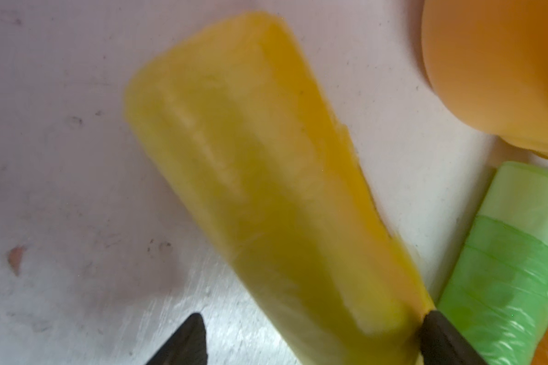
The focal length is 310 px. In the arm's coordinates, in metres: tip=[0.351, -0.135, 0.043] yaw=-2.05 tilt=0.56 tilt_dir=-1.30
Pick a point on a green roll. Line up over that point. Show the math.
Green roll: at (533, 218)
Spot straight below the gripper: (278, 286)
Gap right in the picture ≈ 0.105 m
Gap up in the picture ≈ 0.022 m
Picture right, in the arm's axes = (cos(yaw), sin(yaw)) = (cos(-2.05), sin(-2.05)) = (-0.461, -0.887)
Picture up, in the arm's axes = (-sin(yaw), cos(yaw)) = (0.887, -0.461)
Move = gap right × picture right + gap up × picture up = 0.105 × (-0.461, -0.887) + 0.022 × (0.887, -0.461) = (-0.029, -0.103) m
Goal = tip + move = (0.351, -0.135) + (-0.029, -0.103) = (0.322, -0.238) m
Distance to move = √((-0.029)² + (-0.103)²) = 0.107 m
Lined up before moving (within 0.02 m)? 0.107 ≥ 0.02, so no
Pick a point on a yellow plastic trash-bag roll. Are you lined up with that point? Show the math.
Yellow plastic trash-bag roll: at (295, 253)
Spot straight below the gripper: (278, 286)
Gap right in the picture ≈ -0.008 m (measured parallel to the ground, though from here the point appears right of the landing spot)
Gap up in the picture ≈ 0.028 m
Picture right, in the arm's axes = (cos(yaw), sin(yaw)) = (cos(-2.05), sin(-2.05)) = (-0.461, -0.887)
Picture up, in the arm's axes = (-sin(yaw), cos(yaw)) = (0.887, -0.461)
Move = gap right × picture right + gap up × picture up = -0.008 × (-0.461, -0.887) + 0.028 × (0.887, -0.461) = (0.029, -0.006) m
Goal = tip + move = (0.351, -0.135) + (0.029, -0.006) = (0.380, -0.141) m
Distance to move = √(0.029² + (-0.006)²) = 0.030 m
Lined up (within 0.02 m)? 0.030 ≥ 0.02, so no
